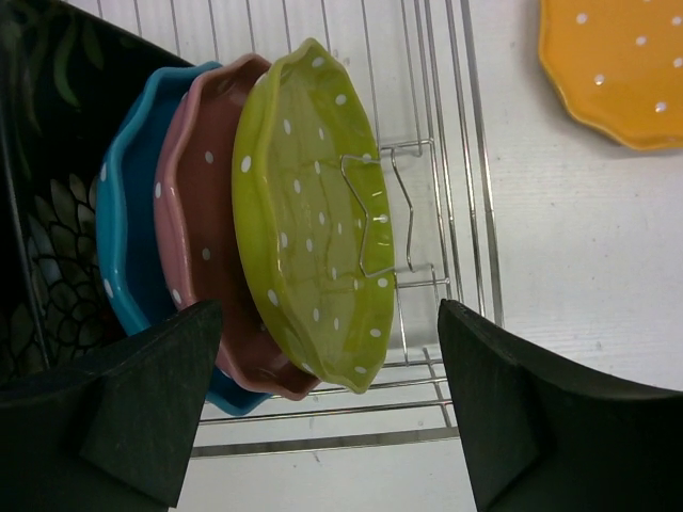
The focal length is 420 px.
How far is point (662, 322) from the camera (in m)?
0.328
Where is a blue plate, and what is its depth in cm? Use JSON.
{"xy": [133, 213], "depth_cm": 16.6}
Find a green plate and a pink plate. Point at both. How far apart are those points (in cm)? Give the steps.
Green plate: pixel (311, 213), depth ≈ 22.4 cm
Pink plate: pixel (197, 245), depth ≈ 18.0 cm
Offset across the image ≈ 4.9 cm
Depth offset = 22.4 - 18.0 = 4.4 cm
Distance = sqrt(offset across the image^2 + depth offset^2) = sqrt(4.9^2 + 4.4^2) = 6.6 cm
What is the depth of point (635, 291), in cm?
32.8
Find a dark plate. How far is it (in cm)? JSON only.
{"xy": [53, 213], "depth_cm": 17.2}
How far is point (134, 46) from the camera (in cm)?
20.7
